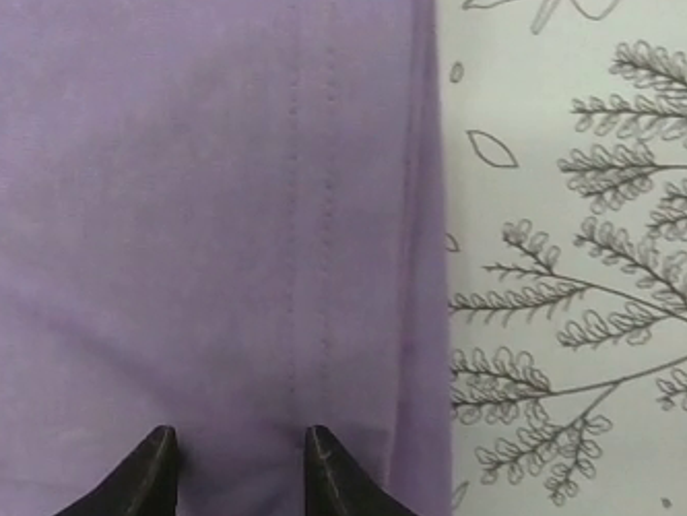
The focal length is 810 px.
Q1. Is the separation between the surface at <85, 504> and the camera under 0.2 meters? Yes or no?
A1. yes

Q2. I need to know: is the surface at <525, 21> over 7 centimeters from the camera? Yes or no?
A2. yes

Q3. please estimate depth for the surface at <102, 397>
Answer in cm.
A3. 15.5 centimeters

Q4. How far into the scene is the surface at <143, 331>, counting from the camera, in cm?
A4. 15.3 centimeters

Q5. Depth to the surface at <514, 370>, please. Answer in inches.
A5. 5.9 inches

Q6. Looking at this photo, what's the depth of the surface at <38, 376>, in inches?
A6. 6.1 inches

